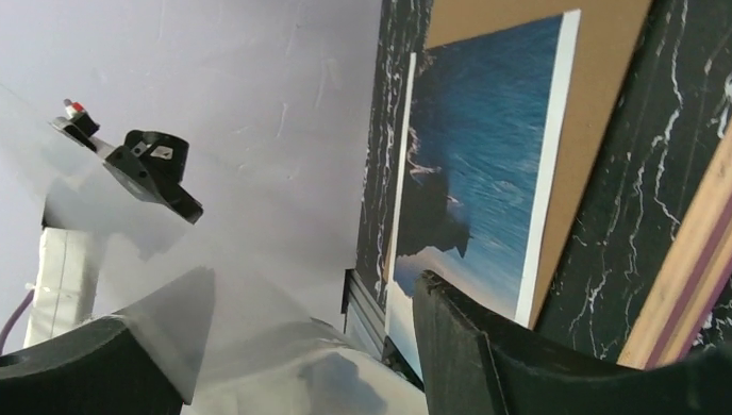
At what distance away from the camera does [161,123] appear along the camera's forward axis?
0.69 metres

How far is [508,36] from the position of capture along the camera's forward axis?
41.9cm

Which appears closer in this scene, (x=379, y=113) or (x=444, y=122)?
(x=444, y=122)

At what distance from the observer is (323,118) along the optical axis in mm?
765

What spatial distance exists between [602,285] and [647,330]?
5.7cm

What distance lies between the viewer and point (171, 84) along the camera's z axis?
681 mm

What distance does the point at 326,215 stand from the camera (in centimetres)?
81.5

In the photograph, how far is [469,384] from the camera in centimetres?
9.0

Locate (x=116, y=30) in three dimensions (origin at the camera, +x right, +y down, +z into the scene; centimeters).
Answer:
(-35.7, -25.3, 64.0)

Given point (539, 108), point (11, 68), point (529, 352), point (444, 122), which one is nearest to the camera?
point (529, 352)

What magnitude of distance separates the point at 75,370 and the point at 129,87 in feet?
2.30

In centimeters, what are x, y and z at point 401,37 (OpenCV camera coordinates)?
(4.8, -23.6, 65.5)

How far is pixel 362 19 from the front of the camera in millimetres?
740

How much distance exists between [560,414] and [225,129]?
2.381 feet

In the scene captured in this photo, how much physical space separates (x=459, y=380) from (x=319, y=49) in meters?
0.70

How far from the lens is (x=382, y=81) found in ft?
2.37

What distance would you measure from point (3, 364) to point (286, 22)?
2.333 ft

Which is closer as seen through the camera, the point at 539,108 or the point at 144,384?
the point at 144,384

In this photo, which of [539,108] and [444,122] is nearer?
[539,108]

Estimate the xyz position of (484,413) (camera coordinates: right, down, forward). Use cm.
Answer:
(2.1, 3.6, 8.1)

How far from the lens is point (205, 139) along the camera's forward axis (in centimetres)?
71.8

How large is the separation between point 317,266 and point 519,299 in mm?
496

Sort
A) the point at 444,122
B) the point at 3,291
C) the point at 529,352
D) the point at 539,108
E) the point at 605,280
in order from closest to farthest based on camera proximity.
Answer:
the point at 529,352 → the point at 605,280 → the point at 539,108 → the point at 444,122 → the point at 3,291
